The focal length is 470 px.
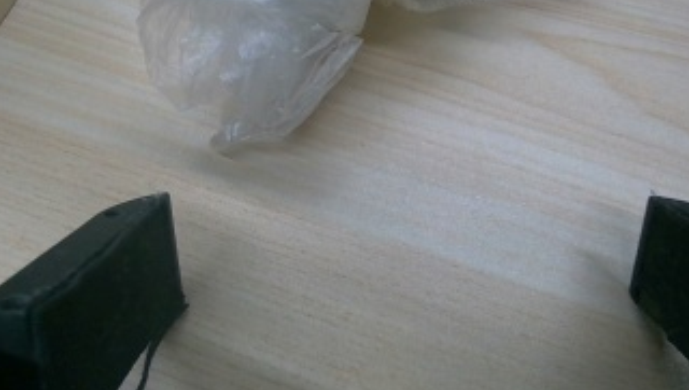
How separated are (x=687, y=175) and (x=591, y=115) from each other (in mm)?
26

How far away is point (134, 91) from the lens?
4.80 inches

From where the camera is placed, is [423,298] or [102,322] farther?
[423,298]

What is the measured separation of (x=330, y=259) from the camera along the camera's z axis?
0.330 ft

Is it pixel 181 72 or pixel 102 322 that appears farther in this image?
pixel 181 72

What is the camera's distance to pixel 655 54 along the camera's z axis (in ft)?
0.397

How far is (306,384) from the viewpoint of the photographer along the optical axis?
0.297 ft

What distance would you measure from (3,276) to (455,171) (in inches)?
3.98

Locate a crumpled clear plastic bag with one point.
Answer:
(259, 39)

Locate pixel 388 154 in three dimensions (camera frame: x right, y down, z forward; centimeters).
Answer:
(1.1, -1.0, 11.1)

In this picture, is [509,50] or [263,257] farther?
[509,50]

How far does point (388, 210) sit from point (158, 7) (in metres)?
0.063

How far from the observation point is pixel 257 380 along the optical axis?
91mm

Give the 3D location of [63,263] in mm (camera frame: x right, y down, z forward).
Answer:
(-36, 9, 61)

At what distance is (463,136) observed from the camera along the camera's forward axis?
11.2 cm

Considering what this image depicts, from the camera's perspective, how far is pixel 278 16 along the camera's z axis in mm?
88

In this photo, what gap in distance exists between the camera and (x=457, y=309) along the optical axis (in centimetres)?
9.5

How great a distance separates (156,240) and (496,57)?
96 millimetres
